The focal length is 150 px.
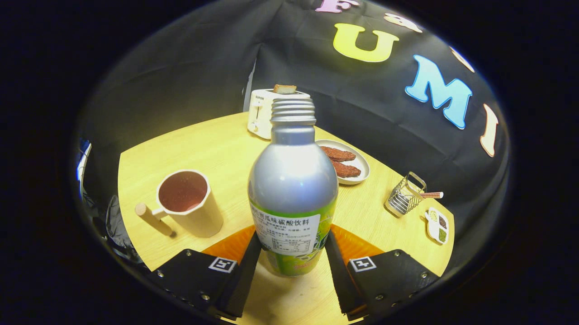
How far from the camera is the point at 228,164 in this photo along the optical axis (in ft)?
1.192

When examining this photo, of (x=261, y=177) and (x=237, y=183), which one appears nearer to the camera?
(x=261, y=177)

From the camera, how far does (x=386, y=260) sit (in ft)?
0.204

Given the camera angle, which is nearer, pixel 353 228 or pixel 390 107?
pixel 353 228

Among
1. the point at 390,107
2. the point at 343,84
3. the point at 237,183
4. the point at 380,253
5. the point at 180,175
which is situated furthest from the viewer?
the point at 343,84

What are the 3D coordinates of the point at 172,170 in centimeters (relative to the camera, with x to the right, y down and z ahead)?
(-33.6, 0.8, 31.0)

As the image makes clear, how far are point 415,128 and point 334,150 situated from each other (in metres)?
0.378

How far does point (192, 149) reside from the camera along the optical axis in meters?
0.402

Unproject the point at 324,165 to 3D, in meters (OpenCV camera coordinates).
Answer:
(0.019, -0.002, 0.089)

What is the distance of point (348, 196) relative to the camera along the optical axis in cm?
33.0

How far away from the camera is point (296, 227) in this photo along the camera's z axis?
3.39 inches

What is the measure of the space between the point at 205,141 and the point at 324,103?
560mm

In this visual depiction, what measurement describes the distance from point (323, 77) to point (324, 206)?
28.78 inches

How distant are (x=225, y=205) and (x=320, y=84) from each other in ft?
2.304

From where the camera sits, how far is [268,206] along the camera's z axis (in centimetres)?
8.3

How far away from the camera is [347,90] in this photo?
0.543 metres

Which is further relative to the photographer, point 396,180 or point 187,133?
point 187,133

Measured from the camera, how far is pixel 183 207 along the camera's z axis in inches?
7.76

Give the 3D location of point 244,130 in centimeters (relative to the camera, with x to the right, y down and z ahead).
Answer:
(-18.4, -16.3, 52.0)

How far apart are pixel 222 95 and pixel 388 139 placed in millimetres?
979

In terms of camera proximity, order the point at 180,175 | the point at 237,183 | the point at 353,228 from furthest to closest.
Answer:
the point at 237,183 → the point at 353,228 → the point at 180,175

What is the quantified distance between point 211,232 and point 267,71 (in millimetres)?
1008

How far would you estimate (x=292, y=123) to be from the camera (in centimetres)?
8.1
